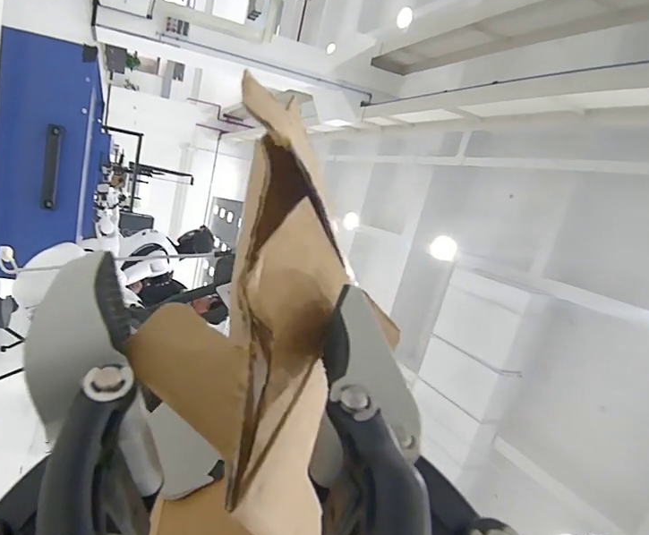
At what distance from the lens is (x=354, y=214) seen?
6.976m

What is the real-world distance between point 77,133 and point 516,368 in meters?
4.726

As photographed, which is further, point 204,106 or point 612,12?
point 204,106

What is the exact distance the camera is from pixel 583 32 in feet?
13.904

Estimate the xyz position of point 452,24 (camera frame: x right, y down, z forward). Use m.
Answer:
(1.301, -2.510, 4.887)

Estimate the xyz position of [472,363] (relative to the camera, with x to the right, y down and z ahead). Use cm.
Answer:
(155.3, 103.2, 490.3)

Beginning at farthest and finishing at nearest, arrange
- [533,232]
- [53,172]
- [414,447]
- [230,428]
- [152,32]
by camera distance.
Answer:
[152,32]
[533,232]
[53,172]
[230,428]
[414,447]

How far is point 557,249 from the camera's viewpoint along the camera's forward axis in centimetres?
452.9

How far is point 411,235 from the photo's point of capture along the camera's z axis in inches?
231.22

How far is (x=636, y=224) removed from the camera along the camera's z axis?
3982 mm

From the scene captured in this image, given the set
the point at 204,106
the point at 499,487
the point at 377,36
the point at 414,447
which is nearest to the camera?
the point at 414,447

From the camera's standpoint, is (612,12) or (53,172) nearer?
(53,172)

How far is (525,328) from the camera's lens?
4.487m

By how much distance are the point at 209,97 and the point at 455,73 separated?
4034 millimetres

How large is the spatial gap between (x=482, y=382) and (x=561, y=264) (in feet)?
4.465

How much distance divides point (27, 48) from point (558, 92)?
4576 millimetres

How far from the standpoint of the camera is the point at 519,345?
452.8 centimetres

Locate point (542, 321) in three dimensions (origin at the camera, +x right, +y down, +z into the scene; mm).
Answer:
(2049, 523, 4504)

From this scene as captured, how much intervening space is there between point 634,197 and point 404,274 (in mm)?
2493

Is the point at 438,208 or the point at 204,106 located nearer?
the point at 438,208

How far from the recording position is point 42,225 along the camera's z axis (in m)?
0.651

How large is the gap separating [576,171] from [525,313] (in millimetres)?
1370

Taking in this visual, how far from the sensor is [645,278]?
3885 mm
